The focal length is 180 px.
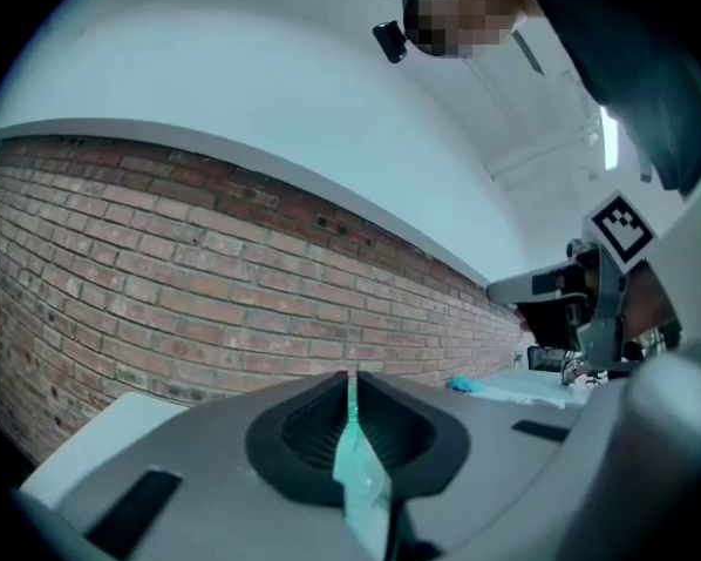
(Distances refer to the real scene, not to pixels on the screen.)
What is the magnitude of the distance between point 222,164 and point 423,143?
0.936m

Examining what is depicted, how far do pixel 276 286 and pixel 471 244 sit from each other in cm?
97.3

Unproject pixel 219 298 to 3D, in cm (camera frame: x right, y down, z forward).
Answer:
(-34.4, 4.6, 40.6)

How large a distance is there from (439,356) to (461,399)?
2.988 feet

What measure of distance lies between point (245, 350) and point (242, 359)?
0.028 m

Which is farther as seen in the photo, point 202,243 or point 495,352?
point 495,352

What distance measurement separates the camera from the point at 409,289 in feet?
2.464

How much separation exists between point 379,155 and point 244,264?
58.6 centimetres

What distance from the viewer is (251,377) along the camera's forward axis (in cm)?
41.1

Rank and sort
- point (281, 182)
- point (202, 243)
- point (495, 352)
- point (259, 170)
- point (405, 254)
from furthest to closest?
point (495, 352) → point (405, 254) → point (281, 182) → point (259, 170) → point (202, 243)

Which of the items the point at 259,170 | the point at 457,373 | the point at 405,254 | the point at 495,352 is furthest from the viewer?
the point at 495,352

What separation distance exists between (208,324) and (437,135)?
152.1cm

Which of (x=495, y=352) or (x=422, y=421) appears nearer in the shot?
(x=422, y=421)

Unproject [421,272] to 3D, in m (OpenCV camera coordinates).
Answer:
(0.338, -0.038, 0.805)

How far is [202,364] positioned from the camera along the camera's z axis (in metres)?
0.354

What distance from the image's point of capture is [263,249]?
48.2cm

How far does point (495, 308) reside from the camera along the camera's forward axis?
4.276ft

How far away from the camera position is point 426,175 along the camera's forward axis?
71.0cm

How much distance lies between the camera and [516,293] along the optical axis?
0.140 meters

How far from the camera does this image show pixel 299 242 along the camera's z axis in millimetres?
538

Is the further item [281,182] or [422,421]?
[281,182]

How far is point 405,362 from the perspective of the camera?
2.245 ft

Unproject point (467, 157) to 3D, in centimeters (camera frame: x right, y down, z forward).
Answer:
(95.5, -103.0, 113.4)
